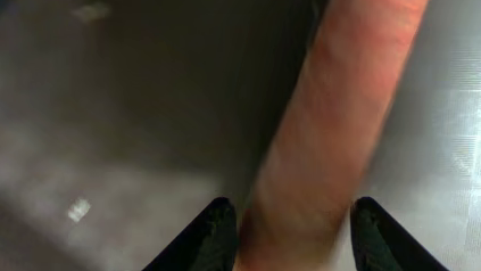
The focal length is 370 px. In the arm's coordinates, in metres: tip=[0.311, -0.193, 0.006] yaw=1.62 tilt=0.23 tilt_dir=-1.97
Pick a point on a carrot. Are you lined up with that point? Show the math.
Carrot: pixel (328, 132)
Where the gripper would land: (286, 216)
Error right in the picture ≈ 0.009 m
Error up in the picture ≈ 0.025 m
Picture right, in the arm's axes = (cos(yaw), sin(yaw)) = (cos(1.62), sin(1.62)) = (-0.049, 0.999)
Picture up, in the arm's axes = (-sin(yaw), cos(yaw)) = (-0.999, -0.049)
Move = error right * picture right + error up * picture up = 0.009 * (-0.049, 0.999) + 0.025 * (-0.999, -0.049) = (-0.025, 0.008) m
Goal = tip + move = (0.311, -0.193) + (-0.025, 0.008) = (0.286, -0.185) m
Length of the move = sqrt((-0.025)^2 + 0.008^2) = 0.026 m
Lined up (within 0.02 m)? 0.026 >= 0.02, so no
